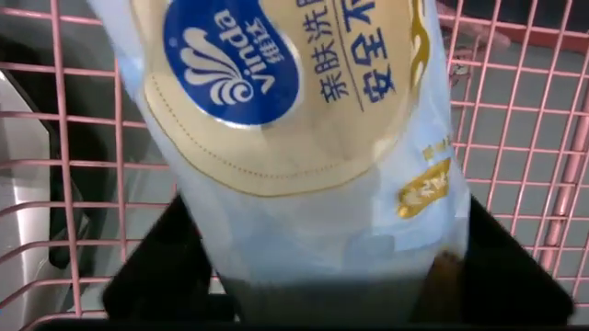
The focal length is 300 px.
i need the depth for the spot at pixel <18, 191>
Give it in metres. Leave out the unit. 0.531
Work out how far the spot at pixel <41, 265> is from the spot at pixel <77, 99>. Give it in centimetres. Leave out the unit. 38.3
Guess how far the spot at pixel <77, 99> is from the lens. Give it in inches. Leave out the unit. 28.5
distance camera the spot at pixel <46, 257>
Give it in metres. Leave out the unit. 0.578
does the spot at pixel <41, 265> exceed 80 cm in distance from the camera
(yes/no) No.
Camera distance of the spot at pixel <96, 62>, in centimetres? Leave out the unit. 68.7
